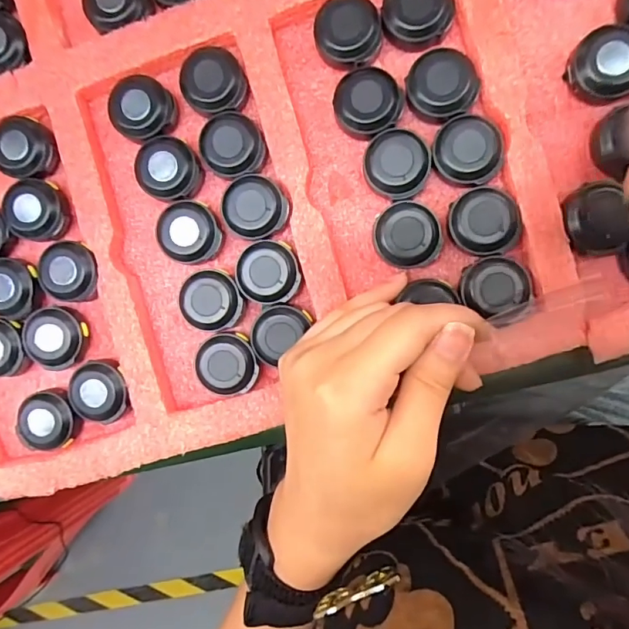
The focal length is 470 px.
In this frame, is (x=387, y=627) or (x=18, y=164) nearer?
(x=387, y=627)

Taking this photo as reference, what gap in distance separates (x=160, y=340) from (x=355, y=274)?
0.101 meters

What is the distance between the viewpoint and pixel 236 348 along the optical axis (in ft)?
0.720

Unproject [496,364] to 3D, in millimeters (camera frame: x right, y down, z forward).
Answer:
(80, 22, 207)

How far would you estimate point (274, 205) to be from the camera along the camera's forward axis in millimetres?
213

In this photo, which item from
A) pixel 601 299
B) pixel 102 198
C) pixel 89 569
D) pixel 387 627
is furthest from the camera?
pixel 89 569

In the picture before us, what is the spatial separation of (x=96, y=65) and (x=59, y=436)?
0.178m

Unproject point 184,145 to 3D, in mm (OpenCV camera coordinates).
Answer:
(-61, -79, 221)

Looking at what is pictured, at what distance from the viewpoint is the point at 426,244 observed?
0.207 m

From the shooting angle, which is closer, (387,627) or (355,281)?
(387,627)

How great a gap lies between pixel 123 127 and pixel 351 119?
10.7cm

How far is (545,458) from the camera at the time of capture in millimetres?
251

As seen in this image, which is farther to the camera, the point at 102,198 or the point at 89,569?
the point at 89,569

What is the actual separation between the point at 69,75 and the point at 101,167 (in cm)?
4.4

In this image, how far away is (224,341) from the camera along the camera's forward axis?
0.223 m

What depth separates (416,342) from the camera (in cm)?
16.5

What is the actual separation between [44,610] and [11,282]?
1.268m

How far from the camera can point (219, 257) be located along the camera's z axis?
0.752 ft

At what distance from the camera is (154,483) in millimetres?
1298

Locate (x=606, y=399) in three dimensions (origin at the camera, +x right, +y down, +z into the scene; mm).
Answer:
(233, 68, 376)

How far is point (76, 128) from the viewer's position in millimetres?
224

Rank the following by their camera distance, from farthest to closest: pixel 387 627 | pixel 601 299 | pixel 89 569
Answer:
pixel 89 569 → pixel 601 299 → pixel 387 627

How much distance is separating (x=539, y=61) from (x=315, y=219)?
0.395ft
